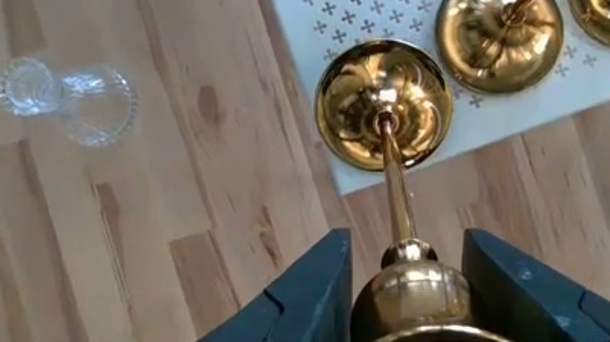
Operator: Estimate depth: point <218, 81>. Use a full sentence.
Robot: Measured from the camera, point <218, 81> is 43 centimeters away.
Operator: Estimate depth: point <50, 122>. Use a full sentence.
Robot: Measured from the camera, point <50, 122> is 44 centimeters away.
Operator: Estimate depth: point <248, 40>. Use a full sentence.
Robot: Measured from the camera, point <248, 40> is 42 centimeters away.
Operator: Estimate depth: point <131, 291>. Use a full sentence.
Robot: Measured from the camera, point <131, 291> is 43 centimeters away.
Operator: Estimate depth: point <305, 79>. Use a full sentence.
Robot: Measured from the camera, point <305, 79> is 26 centimeters away.
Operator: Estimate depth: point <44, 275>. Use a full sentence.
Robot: Measured from the camera, point <44, 275> is 44 centimeters away.
